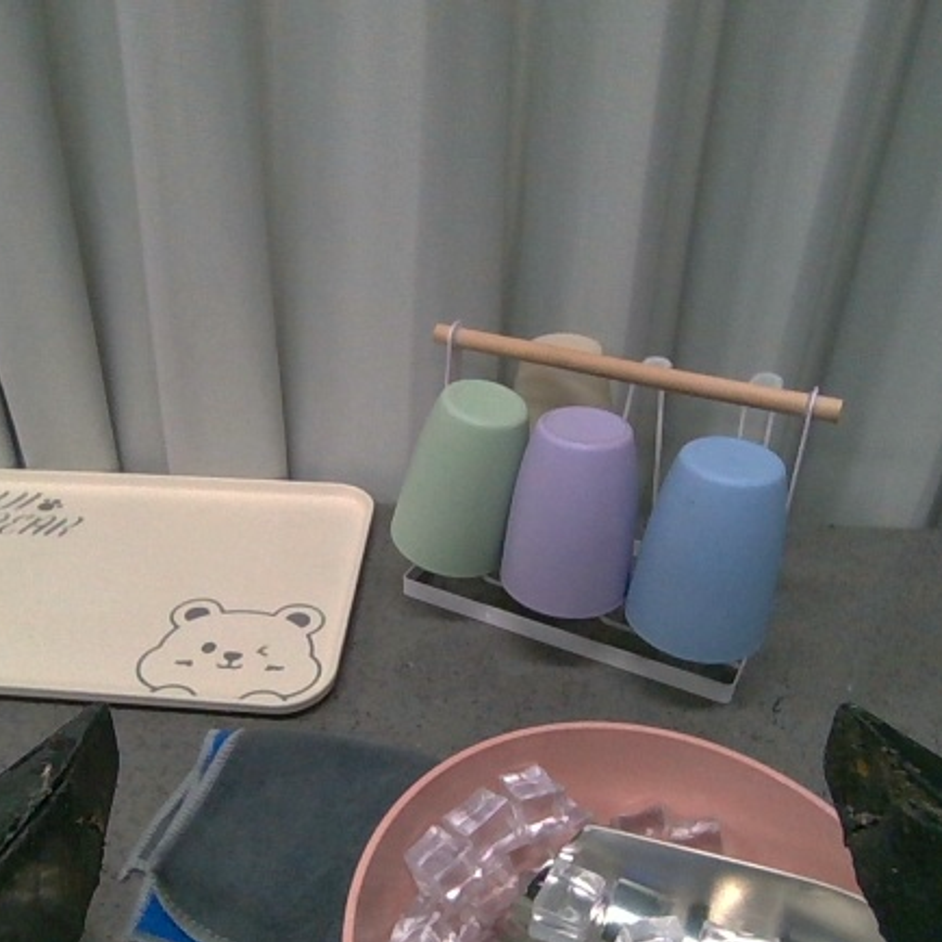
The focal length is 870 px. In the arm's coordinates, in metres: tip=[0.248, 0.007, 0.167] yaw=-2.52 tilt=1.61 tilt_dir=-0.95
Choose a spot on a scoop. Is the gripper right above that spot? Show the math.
Scoop: pixel (621, 890)
Spot straight below the gripper: below the image
Gap right in the image ≈ 0.073 m
Gap up in the image ≈ 0.138 m
Image right, in the arm's axes = (cos(yaw), sin(yaw)) = (cos(-2.52), sin(-2.52)) = (-0.813, -0.582)
Image up, in the arm's axes = (-sin(yaw), cos(yaw)) = (0.582, -0.813)
Move = gap right × image right + gap up × image up = 0.073 × (-0.813, -0.582) + 0.138 × (0.582, -0.813) = (0.021, -0.155) m
Target = tip + move = (0.248, 0.007) + (0.021, -0.155) = (0.269, -0.148) m
Length of the move = √(0.021² + (-0.155)²) = 0.156 m
Lined up (within 0.02 m)? 0.156 ≥ 0.02, so no
